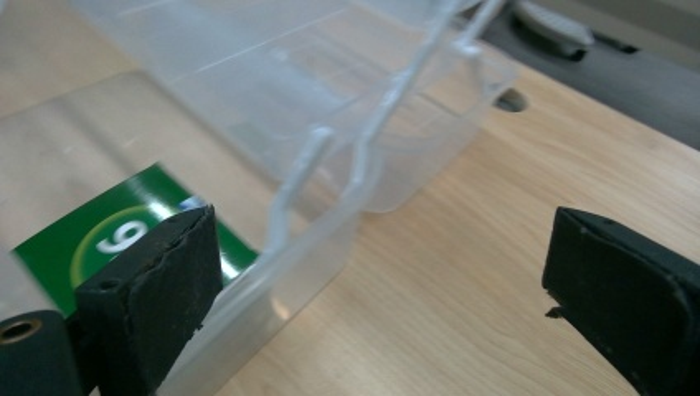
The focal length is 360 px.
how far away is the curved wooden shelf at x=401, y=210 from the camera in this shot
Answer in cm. Curved wooden shelf not found
